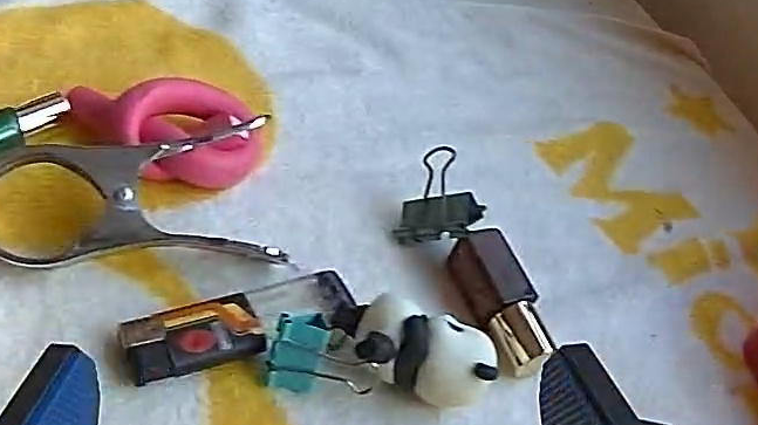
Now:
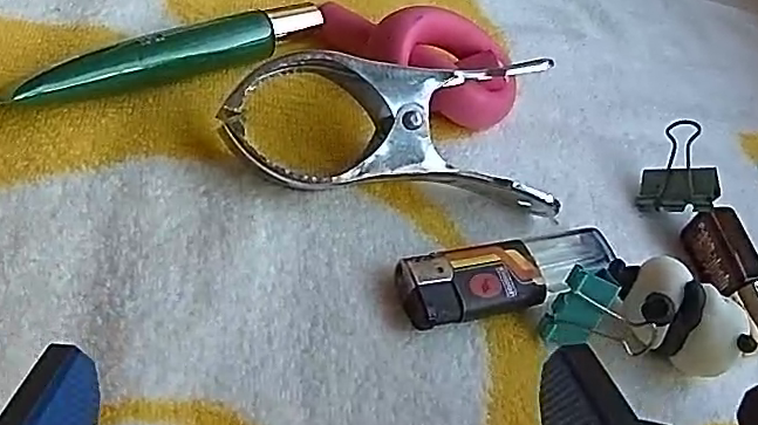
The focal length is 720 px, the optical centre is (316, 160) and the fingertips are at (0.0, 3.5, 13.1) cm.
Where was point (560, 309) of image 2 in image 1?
[275, 356]
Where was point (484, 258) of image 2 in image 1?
[199, 315]
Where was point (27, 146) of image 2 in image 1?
out of view
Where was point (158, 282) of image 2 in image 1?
out of view
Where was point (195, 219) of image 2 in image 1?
out of view
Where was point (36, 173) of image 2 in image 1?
out of view
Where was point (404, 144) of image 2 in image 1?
[119, 219]
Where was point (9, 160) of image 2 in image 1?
out of view
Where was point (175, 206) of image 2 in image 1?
out of view
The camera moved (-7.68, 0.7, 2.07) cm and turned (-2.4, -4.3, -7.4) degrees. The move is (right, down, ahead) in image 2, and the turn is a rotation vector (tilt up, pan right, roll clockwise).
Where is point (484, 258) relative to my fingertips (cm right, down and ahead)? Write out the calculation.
Same point in image 1: (199, 315)
Lens distortion: small
Without the rotation = (199, 315) rotated by (2.4, 4.3, 7.4) degrees = (238, 270)
Disparity in x = 238 - 484 = -246 px
Pixels from centre = 238 - 316 = -78 px
Depth = (focal length * move right - pixels from centre * move ahead) / disparity = (720 * (-7.68) - (-78) * 2.07) / (-246) = (-5529.6 - (-161.46)) / (-246) = -5368.14 / (-246) = 21.8 cm
Right of the camera = (x - centre x) * depth / focal length = (484 - 316) * 21.8 / 720 = 5.1 cm
Down from the camera = (y - centre y) * depth / focal length = (258 - 160) * 21.8 / 720 = 3.0 cm
Offset = (right, down, depth) - fingertips = (5.1, 3.0, 21.8) - (0.0, 3.5, 13.1) = (5.1, -0.5, 8.7) cm
Between the fingers? no
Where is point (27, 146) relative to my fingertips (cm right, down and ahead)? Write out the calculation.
Same point in image 1: out of view, so can't triangulate
Depth by eye: about 20.2 cm
Right of the camera: about -8.6 cm
Down from the camera: about -0.4 cm
Offset = (right, down, depth) - fingertips = (-8.6, -0.4, 20.2) - (0.0, 3.5, 13.1) = (-8.6, -3.9, 7.1) cm
Between the fingers? no
